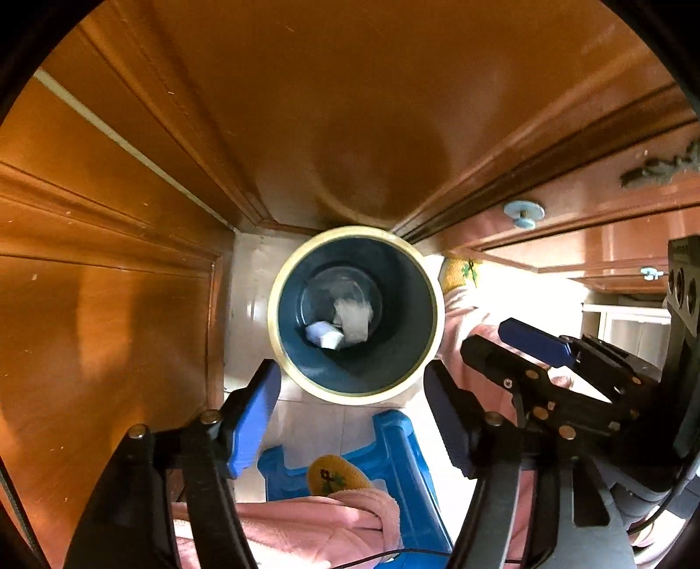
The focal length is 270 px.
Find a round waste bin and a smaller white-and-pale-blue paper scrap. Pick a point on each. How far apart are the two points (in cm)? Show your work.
Round waste bin: at (280, 301), depth ≈ 35.2 cm
Smaller white-and-pale-blue paper scrap: at (322, 335), depth ≈ 51.2 cm
Gap in the image plane ≈ 8.0 cm
Depth gap = 51.2 − 35.2 = 16.0 cm
Straight-line distance = √(gap in the image plane² + depth gap²) = √(8.0² + 16.0²) = 17.9 cm
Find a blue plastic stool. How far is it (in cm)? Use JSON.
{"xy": [393, 442], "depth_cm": 48.9}
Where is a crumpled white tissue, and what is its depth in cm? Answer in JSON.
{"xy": [353, 321], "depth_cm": 56.4}
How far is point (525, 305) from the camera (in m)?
0.637
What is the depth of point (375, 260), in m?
0.469
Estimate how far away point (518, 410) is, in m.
0.087
